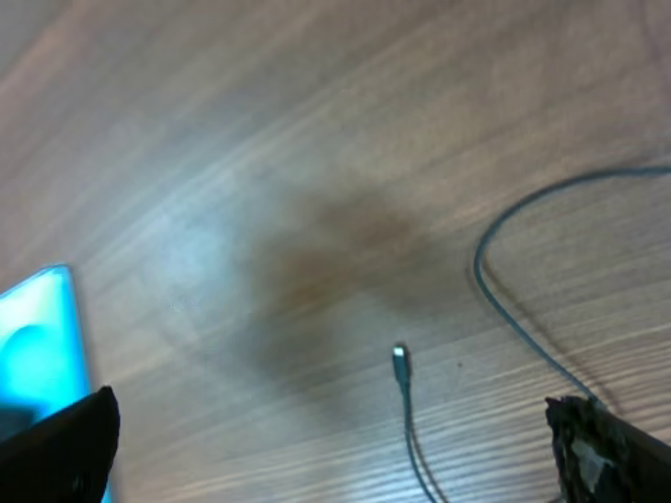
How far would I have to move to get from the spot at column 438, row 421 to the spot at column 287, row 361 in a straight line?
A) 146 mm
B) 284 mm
A
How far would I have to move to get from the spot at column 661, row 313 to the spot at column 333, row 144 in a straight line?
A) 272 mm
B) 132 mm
A
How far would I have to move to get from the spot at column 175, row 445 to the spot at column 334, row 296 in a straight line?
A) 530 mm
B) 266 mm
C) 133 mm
B
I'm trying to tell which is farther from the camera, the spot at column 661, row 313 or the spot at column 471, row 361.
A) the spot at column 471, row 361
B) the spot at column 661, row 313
A
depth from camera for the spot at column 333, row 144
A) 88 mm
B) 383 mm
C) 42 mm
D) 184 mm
B
